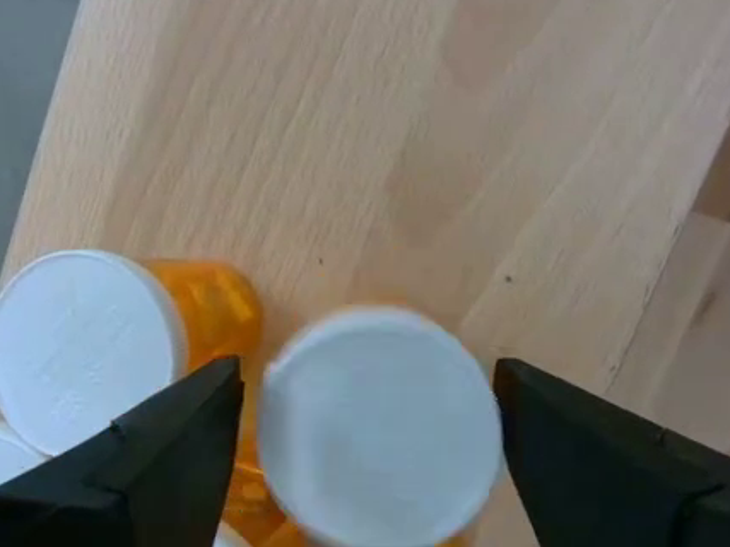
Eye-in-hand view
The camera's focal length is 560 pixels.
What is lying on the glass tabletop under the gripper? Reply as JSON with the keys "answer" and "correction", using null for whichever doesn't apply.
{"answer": null, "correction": "The tabletop is not glass; it is a light wooden surface."}

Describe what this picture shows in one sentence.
A gripper with two black fingers is positioned around the white lid of an orange pill bottle, with more such bottles beside it on a light wooden surface.

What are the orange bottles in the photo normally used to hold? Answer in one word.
Pills

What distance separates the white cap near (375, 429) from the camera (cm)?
approx. 9 cm

